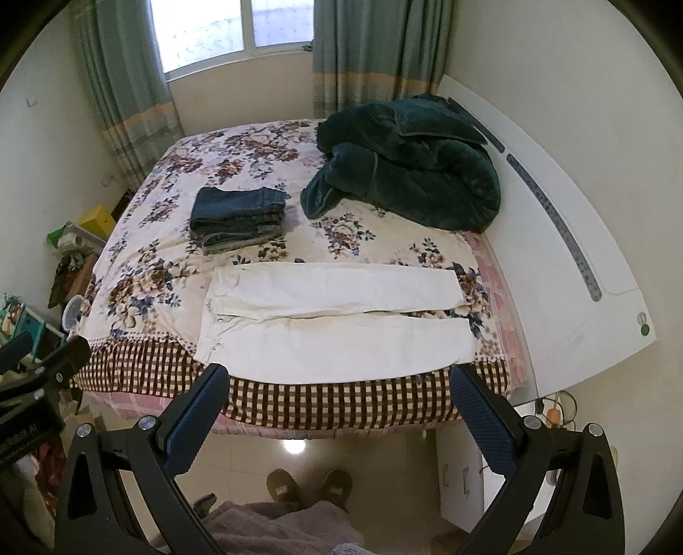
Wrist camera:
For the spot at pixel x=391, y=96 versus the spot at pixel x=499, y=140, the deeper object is the spot at pixel x=391, y=96.
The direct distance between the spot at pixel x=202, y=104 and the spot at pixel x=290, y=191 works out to 1.287 m.
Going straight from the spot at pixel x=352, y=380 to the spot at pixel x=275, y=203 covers 0.598 m.
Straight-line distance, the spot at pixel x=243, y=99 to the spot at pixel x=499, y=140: 1.635 m.
